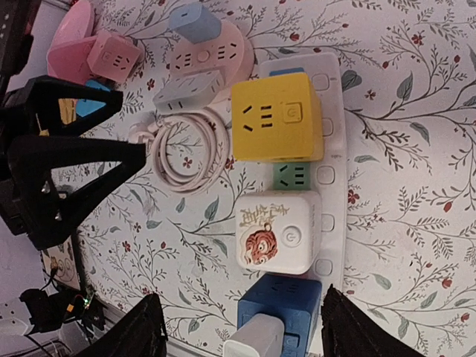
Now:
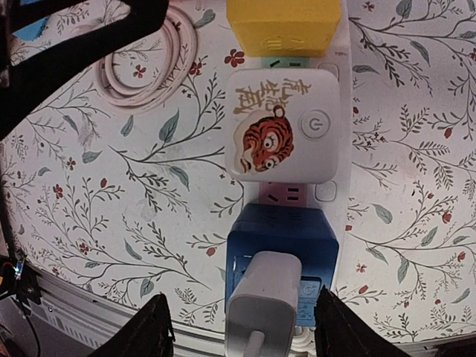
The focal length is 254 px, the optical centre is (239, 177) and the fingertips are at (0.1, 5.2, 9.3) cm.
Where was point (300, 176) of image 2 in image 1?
[282, 270]
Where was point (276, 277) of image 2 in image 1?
[256, 333]
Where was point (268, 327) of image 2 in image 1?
out of view
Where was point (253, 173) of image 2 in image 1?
[252, 265]
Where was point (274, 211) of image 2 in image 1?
[279, 283]
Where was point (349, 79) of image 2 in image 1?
[343, 177]
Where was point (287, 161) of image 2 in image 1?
[273, 259]
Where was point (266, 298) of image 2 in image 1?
[243, 345]
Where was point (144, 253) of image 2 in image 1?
[193, 300]
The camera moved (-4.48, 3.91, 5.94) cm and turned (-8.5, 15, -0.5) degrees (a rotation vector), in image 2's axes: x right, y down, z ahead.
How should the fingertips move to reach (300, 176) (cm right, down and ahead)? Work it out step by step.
Same point in image 1: (282, 270)
Lens distortion: small
Without the rotation = (282, 270) rotated by (8.5, -15, 0.5) degrees = (214, 228)
Shift in x = 214 - 300 = -86 px
Pixels from centre = 214 - 239 = -25 px
Depth = (focal length * move right - pixels from centre * move ahead) / shift = (254 * (-4.48) - (-25) * 5.94) / (-86) = (-1137.92 - (-148.5)) / (-86) = -989.42 / (-86) = 11.5 cm
Right of the camera = (x - centre x) * depth / focal length = (300 - 239) * 11.5 / 254 = 2.8 cm
Down from the camera = (y - centre y) * depth / focal length = (176 - 177) * 11.5 / 254 = 0.0 cm
From the fingertips = (right, down, depth) - fingertips = (2.8, 0.0, 11.5) - (0.1, 5.2, 9.3) = (2.7, -5.2, 2.2) cm
If I closed now, would that point be between the fingertips? no
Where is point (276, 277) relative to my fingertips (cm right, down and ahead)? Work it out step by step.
Same point in image 1: (256, 333)
Lens distortion: noticeable, but triangulation still works here
Without the rotation = (256, 333) rotated by (8.5, -15, 0.5) degrees = (189, 287)
Shift in x = 189 - 276 = -87 px
Pixels from centre = 189 - 239 = -50 px
Depth = (focal length * move right - pixels from centre * move ahead) / shift = (254 * (-4.48) - (-50) * 5.94) / (-87) = (-1137.92 - (-297)) / (-87) = -840.92 / (-87) = 9.7 cm
Right of the camera ~ 1.5 cm
Down from the camera ~ 4.0 cm
From the fingertips = (right, down, depth) - fingertips = (1.5, 4.0, 9.7) - (0.1, 5.2, 9.3) = (1.4, -1.2, 0.4) cm
If I closed now, would that point be between the fingertips? maybe
